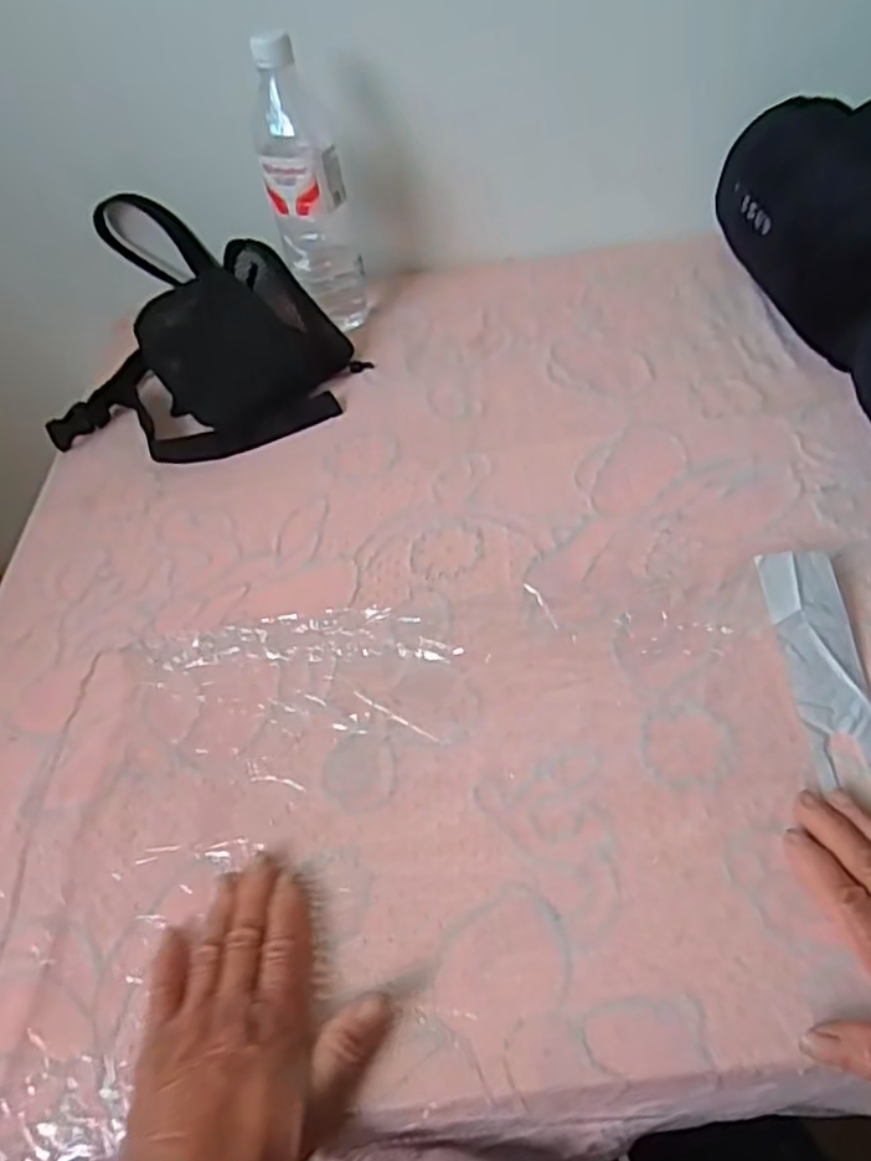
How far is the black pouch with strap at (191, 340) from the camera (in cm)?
69.9
